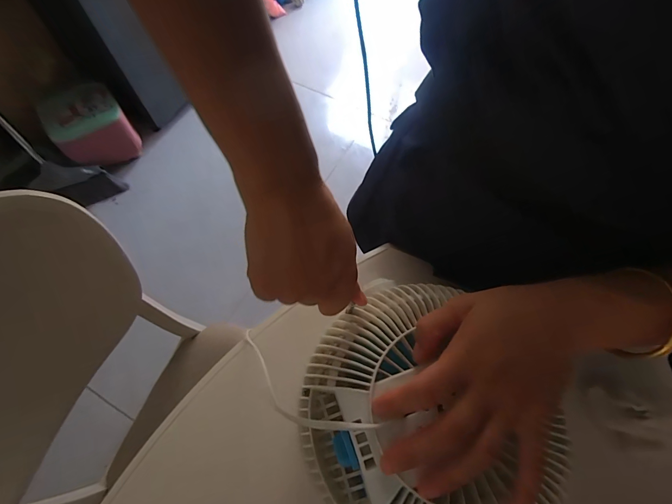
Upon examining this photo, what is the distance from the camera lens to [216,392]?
0.356 metres

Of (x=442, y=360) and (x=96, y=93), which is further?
(x=96, y=93)

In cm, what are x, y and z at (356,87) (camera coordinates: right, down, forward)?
(14.3, -112.5, 227.0)

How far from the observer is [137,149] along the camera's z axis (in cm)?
135.4

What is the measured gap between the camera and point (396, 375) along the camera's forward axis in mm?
237

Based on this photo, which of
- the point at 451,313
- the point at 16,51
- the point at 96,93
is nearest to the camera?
the point at 451,313

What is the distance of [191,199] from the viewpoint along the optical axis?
1465mm

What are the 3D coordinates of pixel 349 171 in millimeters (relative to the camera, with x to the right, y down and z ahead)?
(57, -341, 1415)

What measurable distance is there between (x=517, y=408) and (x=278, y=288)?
0.167 metres

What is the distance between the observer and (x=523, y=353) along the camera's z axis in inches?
8.25

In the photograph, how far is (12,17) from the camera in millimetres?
1107

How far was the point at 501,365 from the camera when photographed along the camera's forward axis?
20.9cm

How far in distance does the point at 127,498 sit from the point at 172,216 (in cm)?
126.8

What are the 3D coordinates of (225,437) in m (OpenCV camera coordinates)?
(-0.116, 0.194, 0.348)

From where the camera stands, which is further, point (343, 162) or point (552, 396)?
point (343, 162)

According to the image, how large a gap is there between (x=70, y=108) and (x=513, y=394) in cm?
161.7

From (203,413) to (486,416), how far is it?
0.921ft

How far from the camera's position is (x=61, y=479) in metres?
0.920

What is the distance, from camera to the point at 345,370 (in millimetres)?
249

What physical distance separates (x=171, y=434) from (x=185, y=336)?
1.146 ft

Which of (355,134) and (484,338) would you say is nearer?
(484,338)

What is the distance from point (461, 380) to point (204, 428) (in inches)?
10.78

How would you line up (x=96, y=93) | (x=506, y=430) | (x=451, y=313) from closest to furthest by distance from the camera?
(x=506, y=430) → (x=451, y=313) → (x=96, y=93)
